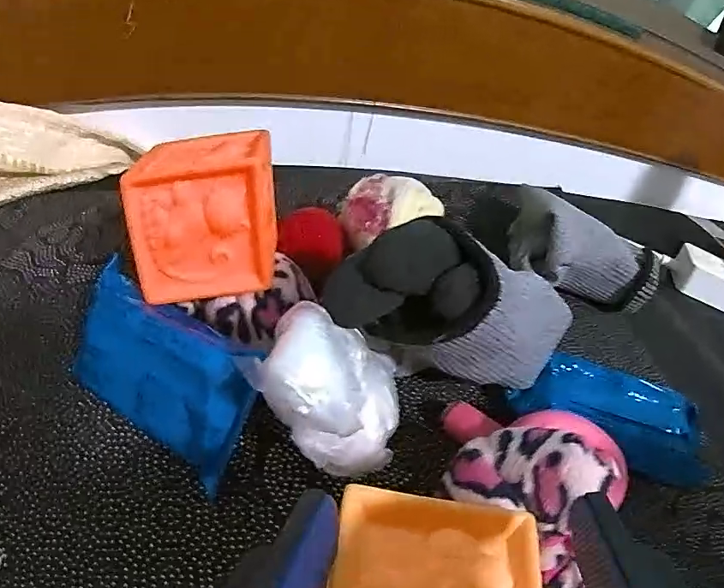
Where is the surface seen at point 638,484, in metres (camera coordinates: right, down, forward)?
(0.126, 0.087, 0.208)

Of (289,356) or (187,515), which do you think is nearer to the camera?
(289,356)

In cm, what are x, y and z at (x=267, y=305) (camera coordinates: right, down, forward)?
(-3.7, 0.4, 20.4)

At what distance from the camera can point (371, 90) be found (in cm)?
39.4

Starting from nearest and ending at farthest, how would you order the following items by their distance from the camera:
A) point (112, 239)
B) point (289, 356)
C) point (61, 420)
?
point (289, 356) → point (61, 420) → point (112, 239)

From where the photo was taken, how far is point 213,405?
0.172 metres

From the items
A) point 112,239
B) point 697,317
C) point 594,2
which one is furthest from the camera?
point 594,2

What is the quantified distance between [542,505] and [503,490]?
0.012 metres

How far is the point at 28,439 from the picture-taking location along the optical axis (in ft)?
0.591

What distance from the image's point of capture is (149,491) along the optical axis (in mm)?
174

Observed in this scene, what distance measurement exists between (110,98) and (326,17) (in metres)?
0.167

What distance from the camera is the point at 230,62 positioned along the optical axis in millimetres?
354

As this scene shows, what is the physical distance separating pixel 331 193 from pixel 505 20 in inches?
7.72

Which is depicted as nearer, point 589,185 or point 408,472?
point 408,472

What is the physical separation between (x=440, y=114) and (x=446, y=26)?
78 mm

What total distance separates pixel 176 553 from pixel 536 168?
0.440 m

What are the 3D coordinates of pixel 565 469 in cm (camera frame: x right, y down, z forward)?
(5.6, 4.9, 13.3)

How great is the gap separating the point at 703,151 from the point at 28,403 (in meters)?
0.639

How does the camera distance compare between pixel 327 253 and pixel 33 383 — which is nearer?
pixel 33 383

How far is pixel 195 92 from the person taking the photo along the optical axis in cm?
36.2

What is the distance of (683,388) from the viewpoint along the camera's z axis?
272 millimetres

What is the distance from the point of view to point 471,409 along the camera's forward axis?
0.696 ft

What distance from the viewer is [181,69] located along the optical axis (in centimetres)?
34.7
